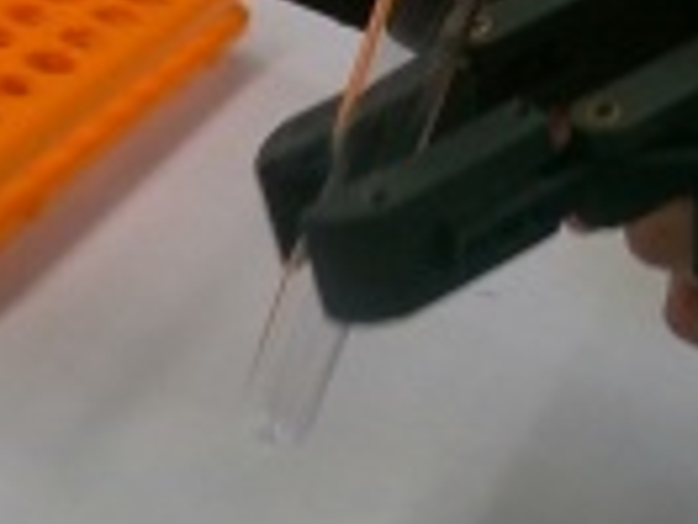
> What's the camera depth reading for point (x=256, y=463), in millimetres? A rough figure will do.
around 309 millimeters
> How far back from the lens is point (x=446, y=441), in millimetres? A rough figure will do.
around 340 millimeters
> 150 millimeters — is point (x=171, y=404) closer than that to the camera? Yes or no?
no
